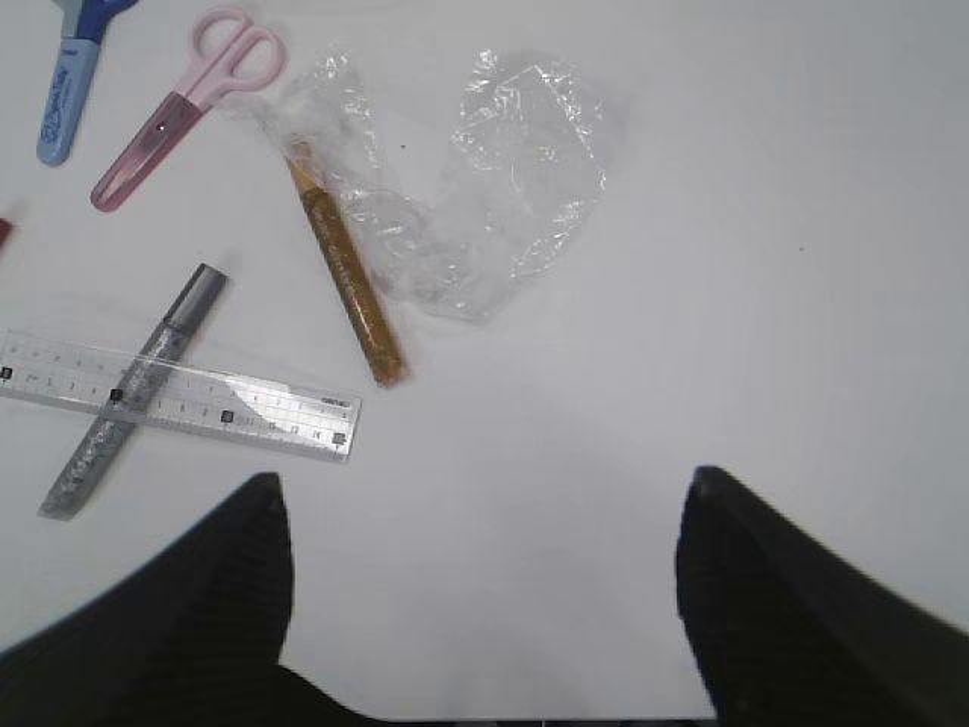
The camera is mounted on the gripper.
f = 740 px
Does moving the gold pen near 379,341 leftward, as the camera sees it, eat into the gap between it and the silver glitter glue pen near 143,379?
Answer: yes
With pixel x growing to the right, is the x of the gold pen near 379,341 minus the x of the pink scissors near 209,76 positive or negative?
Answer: positive
